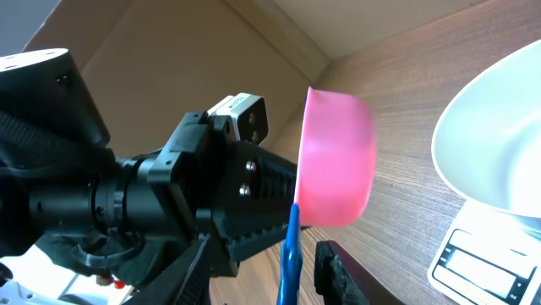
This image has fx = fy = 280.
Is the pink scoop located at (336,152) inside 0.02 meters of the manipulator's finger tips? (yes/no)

No

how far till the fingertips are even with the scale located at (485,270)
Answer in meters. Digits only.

0.100

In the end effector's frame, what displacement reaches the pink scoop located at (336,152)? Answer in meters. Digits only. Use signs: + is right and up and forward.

[0.030, 0.021, 0.037]

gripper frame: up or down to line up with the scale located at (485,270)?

down

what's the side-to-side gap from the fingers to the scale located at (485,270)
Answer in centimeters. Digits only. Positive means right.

18.8

